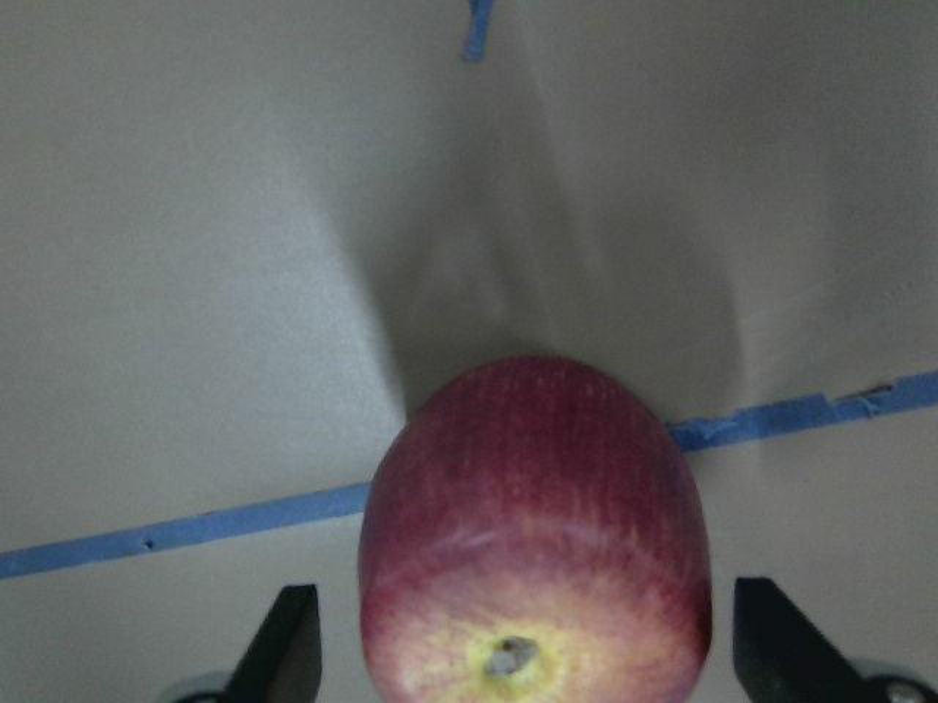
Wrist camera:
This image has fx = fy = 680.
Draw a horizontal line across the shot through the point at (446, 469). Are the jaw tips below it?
yep
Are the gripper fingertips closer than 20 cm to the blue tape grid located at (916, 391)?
yep
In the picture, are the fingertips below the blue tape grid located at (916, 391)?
yep
